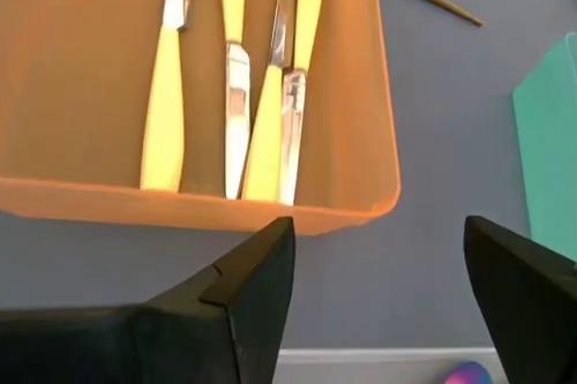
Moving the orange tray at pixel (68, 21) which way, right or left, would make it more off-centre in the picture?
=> left
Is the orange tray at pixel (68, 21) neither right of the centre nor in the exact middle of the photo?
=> yes
